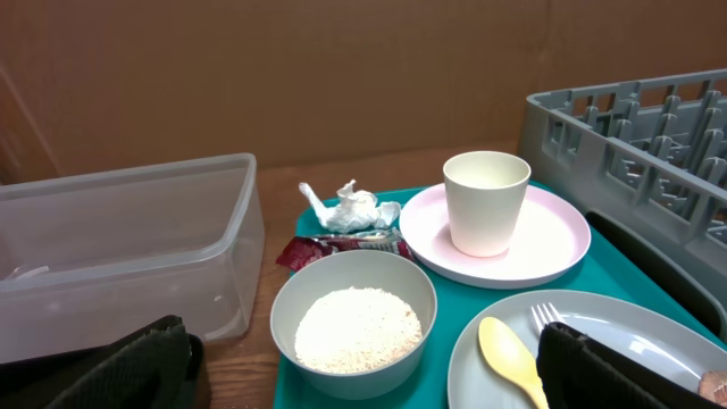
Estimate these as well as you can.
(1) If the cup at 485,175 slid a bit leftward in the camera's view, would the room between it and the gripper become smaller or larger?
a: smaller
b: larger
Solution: a: smaller
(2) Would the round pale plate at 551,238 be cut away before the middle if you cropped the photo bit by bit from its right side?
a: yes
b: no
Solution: a: yes
